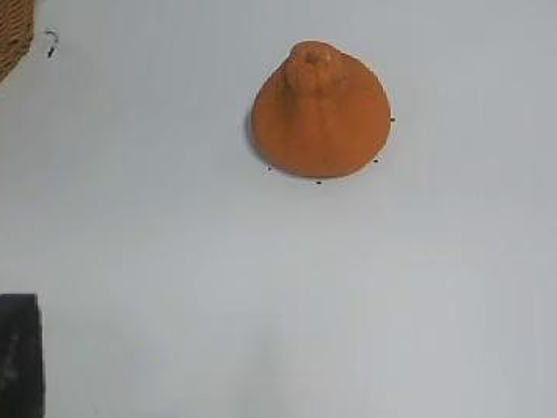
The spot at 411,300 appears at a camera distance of 42cm.
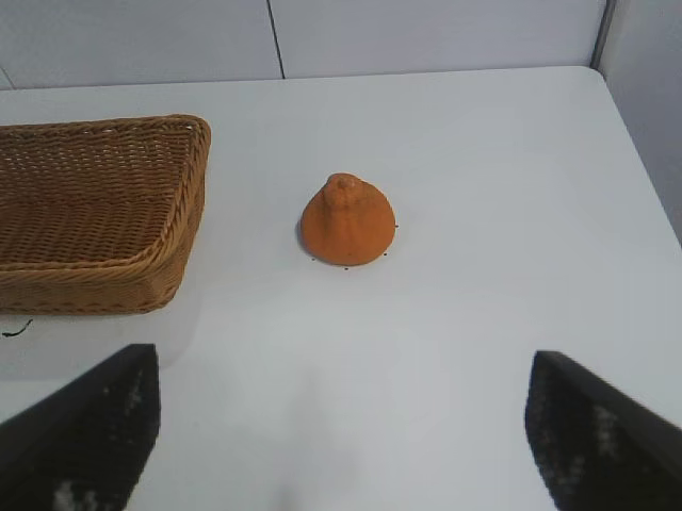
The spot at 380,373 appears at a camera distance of 40cm.
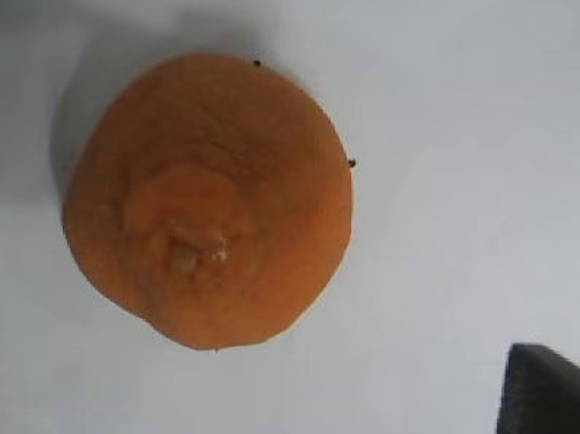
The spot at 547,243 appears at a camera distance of 25cm.
